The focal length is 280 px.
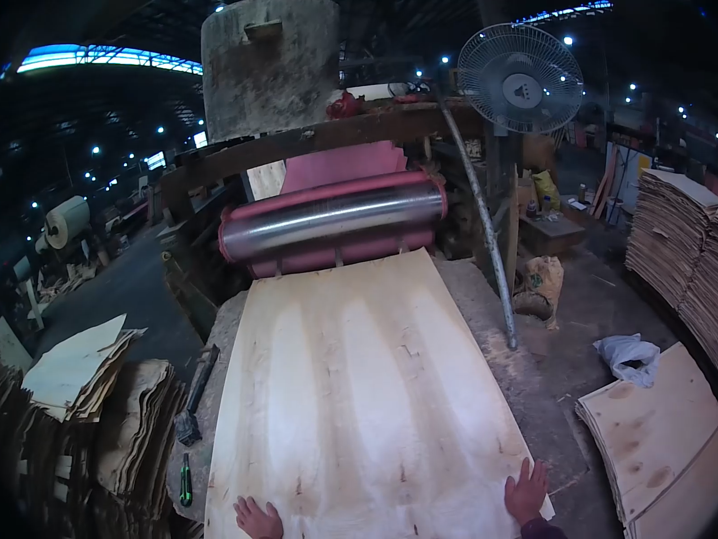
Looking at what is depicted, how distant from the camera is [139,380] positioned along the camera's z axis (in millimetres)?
1039

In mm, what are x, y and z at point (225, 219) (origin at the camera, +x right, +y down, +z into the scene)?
(-691, -259, 1296)

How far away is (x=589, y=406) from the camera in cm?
99.0

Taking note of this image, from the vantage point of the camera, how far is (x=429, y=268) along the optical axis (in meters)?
1.197

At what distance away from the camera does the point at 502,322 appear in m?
0.893

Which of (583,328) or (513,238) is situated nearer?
(513,238)

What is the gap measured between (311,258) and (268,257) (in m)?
0.308

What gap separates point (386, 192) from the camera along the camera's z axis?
1.304m

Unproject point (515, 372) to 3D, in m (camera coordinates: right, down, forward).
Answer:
(0.482, 0.320, 0.714)

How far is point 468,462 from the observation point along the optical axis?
505 mm

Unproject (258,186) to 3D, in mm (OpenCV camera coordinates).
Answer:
(-1908, -1563, 4795)

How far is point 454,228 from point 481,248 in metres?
0.364

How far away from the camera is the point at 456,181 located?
1469 mm

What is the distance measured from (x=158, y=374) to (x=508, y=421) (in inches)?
60.76

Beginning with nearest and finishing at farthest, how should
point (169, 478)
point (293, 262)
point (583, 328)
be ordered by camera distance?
point (169, 478) < point (293, 262) < point (583, 328)

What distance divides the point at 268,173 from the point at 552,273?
472.0 cm

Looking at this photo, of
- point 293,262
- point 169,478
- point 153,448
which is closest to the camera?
point 169,478

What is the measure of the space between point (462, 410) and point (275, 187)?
5.040 metres

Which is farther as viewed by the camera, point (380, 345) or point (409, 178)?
point (409, 178)

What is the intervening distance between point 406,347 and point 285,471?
1.770ft

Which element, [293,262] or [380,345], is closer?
[380,345]

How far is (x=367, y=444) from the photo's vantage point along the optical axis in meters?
0.610

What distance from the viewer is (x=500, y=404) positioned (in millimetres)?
621
